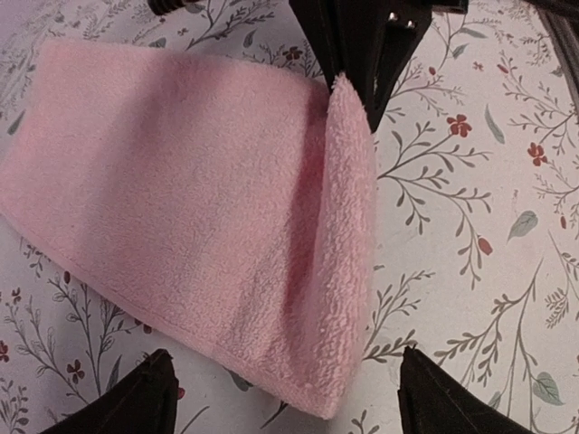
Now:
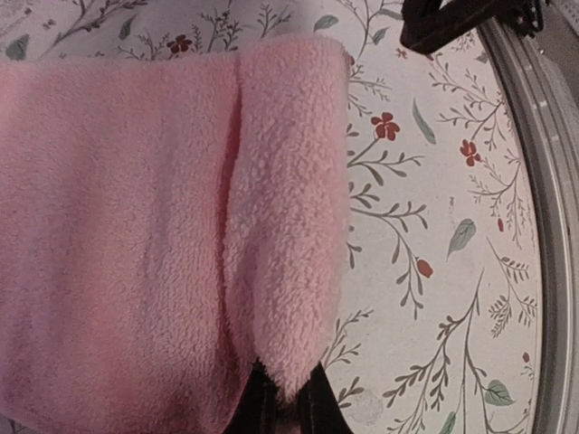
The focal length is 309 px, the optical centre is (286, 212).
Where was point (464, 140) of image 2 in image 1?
[532, 143]
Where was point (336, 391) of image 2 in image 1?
[392, 339]
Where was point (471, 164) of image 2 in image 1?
[538, 164]
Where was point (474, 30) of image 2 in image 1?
[551, 46]
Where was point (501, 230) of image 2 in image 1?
[564, 227]
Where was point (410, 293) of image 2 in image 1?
[469, 265]
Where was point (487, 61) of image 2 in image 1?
[562, 76]
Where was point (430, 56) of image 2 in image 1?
[505, 69]
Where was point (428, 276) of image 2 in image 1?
[487, 253]
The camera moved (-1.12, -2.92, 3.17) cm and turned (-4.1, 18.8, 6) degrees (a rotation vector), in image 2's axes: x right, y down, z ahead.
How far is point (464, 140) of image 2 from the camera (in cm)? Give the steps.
In image 1: (532, 143)
Lens distortion: too large to triangulate
Depth by eye: about 17.1 cm
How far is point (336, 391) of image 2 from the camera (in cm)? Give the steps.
In image 1: (392, 339)
Lens distortion: too large to triangulate
Depth by eye: about 11.5 cm
